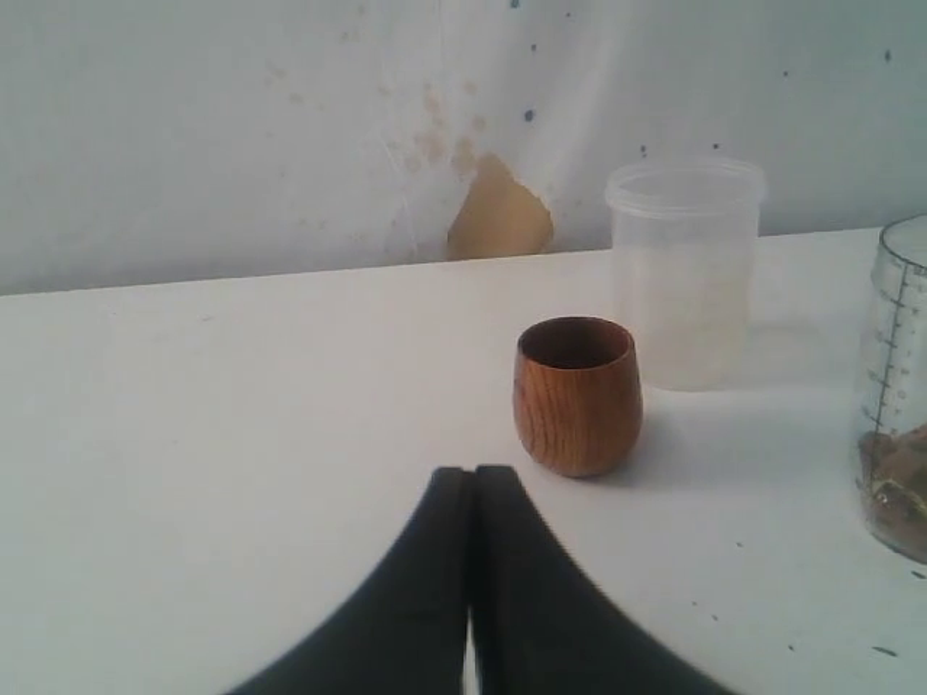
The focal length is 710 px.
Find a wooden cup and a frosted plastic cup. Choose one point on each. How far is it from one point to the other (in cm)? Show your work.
Wooden cup: pixel (577, 401), depth ~ 38.8 cm
Frosted plastic cup: pixel (684, 216), depth ~ 45.0 cm
Gap in the image plane ~ 13.4 cm
Depth gap = 45.0 - 38.8 = 6.2 cm
Total distance = sqrt(gap in the image plane**2 + depth gap**2) = sqrt(13.4**2 + 6.2**2) = 14.8 cm
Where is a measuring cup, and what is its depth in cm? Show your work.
Location: (890, 433)
Edge pixels: (890, 226), (890, 545)
Apparent size = 545 - 226 = 319 px
Real size ~ 15.5 cm
Depth = focal length * real size / apparent size = 710 * 15.5 / 319 = 34.5 cm
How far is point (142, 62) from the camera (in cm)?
70.7
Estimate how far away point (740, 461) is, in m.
0.424
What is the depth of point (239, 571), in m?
0.377
